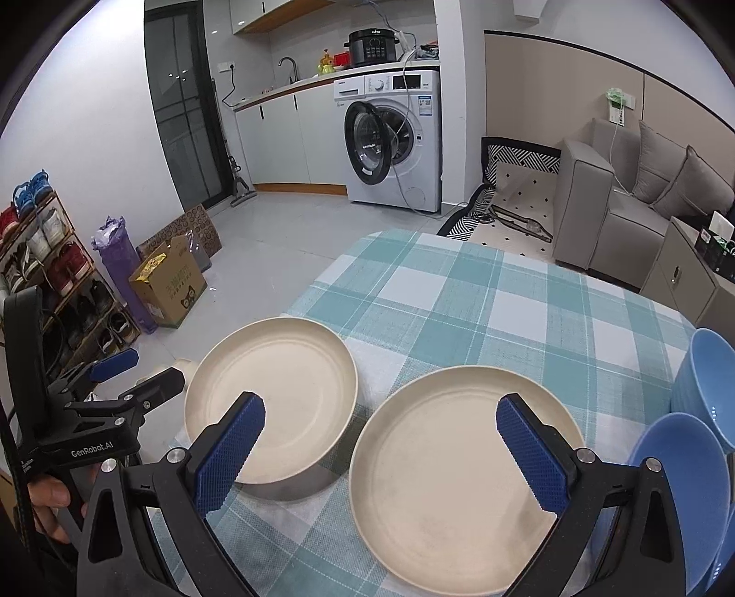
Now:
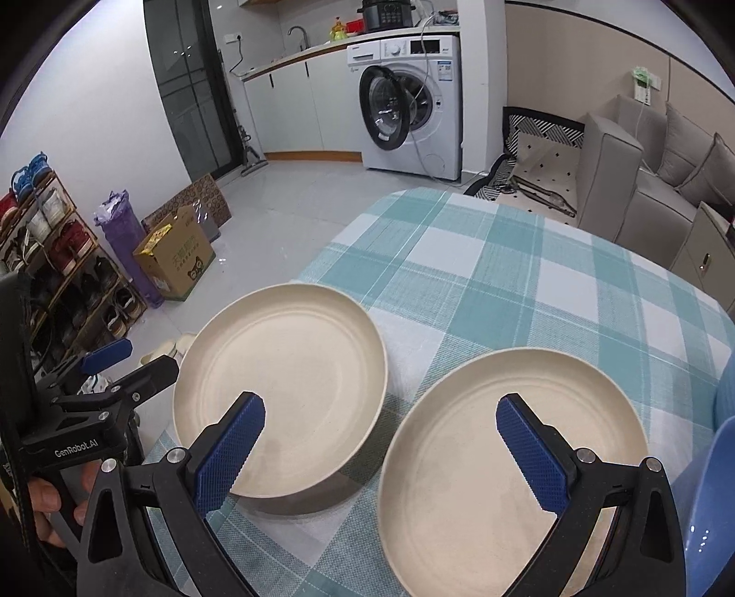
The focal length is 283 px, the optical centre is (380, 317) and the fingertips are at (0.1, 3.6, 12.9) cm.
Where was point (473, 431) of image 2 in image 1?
[427, 433]
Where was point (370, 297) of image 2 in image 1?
[346, 329]
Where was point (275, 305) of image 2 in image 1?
[268, 335]
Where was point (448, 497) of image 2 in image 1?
[409, 487]
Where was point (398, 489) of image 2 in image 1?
[366, 480]
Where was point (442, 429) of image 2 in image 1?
[400, 432]
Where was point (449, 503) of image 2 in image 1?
[407, 490]
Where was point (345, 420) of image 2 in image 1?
[325, 424]
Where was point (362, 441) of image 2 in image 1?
[336, 439]
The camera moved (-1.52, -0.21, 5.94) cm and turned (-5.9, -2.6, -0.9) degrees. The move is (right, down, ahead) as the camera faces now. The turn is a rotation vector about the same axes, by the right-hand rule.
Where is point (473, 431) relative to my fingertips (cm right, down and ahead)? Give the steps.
Same point in image 1: (427, 433)
Lens distortion: too large to triangulate
Depth ≈ 17.7 cm
Right of the camera ≈ 6.4 cm
Down from the camera ≈ 7.9 cm
Offset = (right, down, depth) - fingertips = (6.4, 7.9, 17.7) - (0.1, 3.6, 12.9) = (6.3, 4.3, 4.8) cm
Between the fingers? no
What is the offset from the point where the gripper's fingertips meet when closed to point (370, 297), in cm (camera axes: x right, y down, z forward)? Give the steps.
Same point in image 1: (346, 329)
Lens distortion: small
Corrected for the turn = (346, 329) rotated by (5.9, 2.6, 0.9) degrees = (359, 299)
Shift in x = 359 - 370 = -11 px
Pixels from centre = 359 - 380 = -21 px
Depth = (focal length * move right - pixels from centre * move ahead) / shift = (283 * (-1.52) - (-21) * 5.94) / (-11) = (-430.16 - (-124.74)) / (-11) = -305.42 / (-11) = 27.8 cm
Right of the camera = (x - centre x) * depth / focal length = (370 - 380) * 27.8 / 283 = -1.0 cm
Down from the camera = (y - centre y) * depth / focal length = (297 - 317) * 27.8 / 283 = -2.0 cm
Offset = (right, down, depth) - fingertips = (-1.0, -2.0, 27.8) - (0.1, 3.6, 12.9) = (-1.1, -5.6, 14.9) cm
Between the fingers? no
